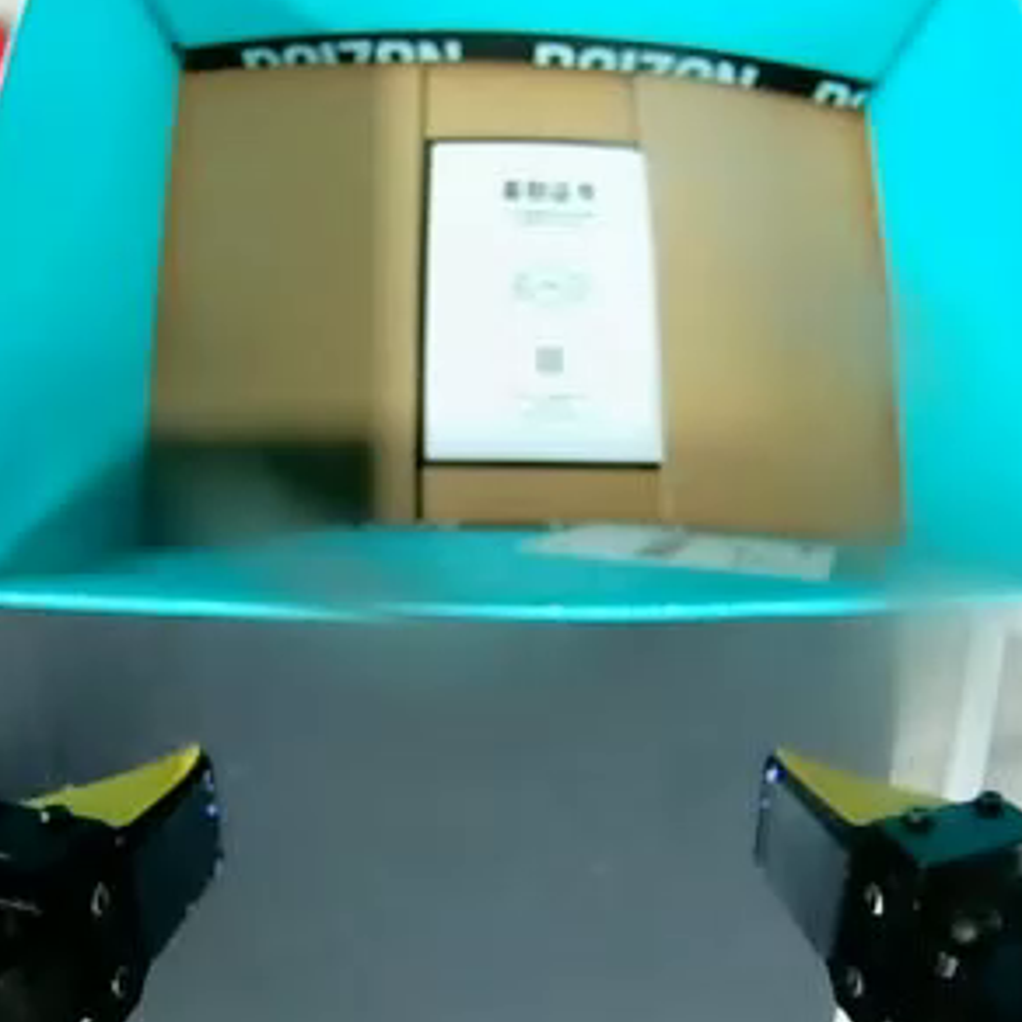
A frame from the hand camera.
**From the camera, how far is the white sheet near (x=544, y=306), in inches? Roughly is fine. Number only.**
14

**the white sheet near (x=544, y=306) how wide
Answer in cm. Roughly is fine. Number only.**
11

